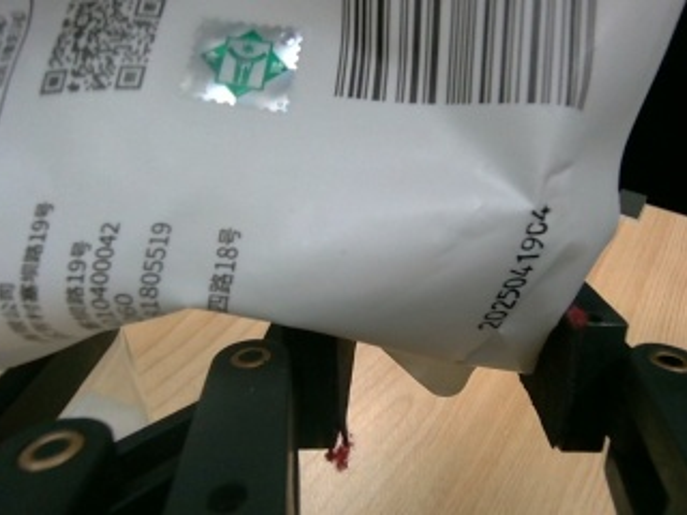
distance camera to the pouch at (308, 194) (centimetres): 5.3
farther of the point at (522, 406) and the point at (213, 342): point at (213, 342)
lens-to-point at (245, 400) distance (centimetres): 5.9
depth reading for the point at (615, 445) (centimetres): 6.7
